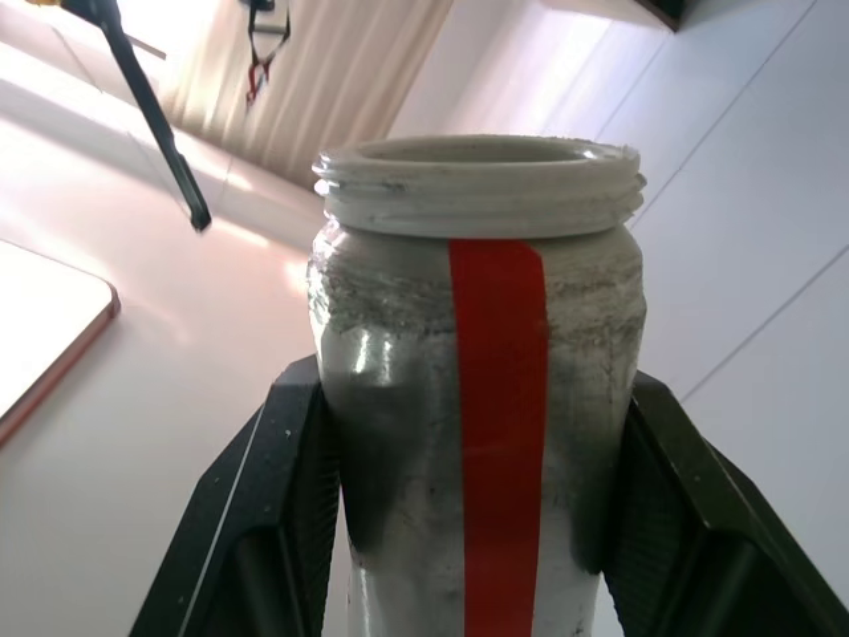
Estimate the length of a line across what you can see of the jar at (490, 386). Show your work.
Actual size ≈ 4.2 cm
Edges: (323, 386), (633, 386)
Size in pixels = 633 - 323 = 310 px
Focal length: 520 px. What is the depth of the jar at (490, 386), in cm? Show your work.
Distance from the camera = focal length · actual size / size in pixels = 520 · 4.2 / 310 = 7.0 cm
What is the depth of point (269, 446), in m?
0.068
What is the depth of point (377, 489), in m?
0.073
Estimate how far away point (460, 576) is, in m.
0.071
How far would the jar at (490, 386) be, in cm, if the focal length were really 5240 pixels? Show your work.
Distance from the camera = focal length · actual size / size in pixels = 5240 · 4.2 / 310 = 71.0 cm
